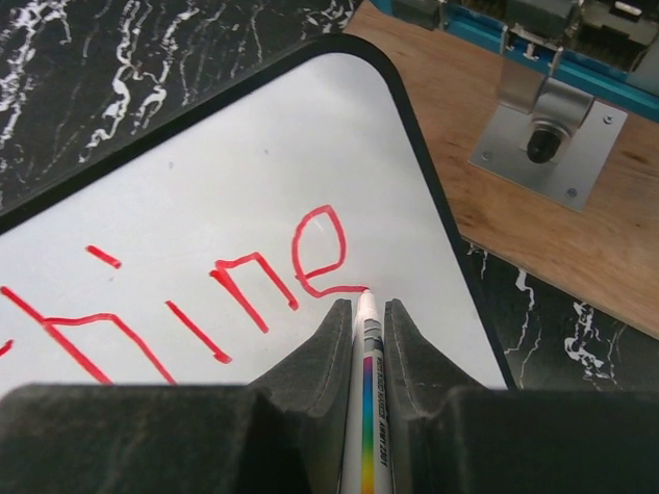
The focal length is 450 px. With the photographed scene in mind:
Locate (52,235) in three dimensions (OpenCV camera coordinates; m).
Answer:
(-0.088, -0.004, 0.152)

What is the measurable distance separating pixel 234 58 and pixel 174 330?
0.371 metres

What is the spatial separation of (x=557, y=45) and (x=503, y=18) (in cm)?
1.5

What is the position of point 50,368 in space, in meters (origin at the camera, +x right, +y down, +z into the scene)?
(-0.102, 0.045, 0.175)

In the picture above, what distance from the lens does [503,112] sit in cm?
37.7

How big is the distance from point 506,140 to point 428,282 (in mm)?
233

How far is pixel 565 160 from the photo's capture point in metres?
0.355

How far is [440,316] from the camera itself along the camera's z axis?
0.202 metres

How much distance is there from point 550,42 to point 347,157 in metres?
0.079

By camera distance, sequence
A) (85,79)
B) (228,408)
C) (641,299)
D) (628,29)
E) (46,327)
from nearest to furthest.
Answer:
(228,408)
(628,29)
(46,327)
(641,299)
(85,79)

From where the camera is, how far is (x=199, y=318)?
17.8 centimetres

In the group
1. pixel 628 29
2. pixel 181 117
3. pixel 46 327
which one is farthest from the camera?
pixel 46 327

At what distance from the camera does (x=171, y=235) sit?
0.161m

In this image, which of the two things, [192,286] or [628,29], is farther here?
[192,286]

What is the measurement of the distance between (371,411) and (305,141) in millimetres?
95

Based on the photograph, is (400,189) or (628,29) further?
(400,189)

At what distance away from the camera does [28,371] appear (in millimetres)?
174

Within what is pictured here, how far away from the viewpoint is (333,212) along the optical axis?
6.60 inches

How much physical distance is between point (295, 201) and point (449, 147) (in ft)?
0.853

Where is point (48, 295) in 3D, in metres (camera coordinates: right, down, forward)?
(-0.095, 0.017, 0.161)

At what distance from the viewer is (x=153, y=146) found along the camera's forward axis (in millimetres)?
146

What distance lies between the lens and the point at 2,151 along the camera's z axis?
501 millimetres

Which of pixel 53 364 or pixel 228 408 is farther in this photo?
pixel 53 364
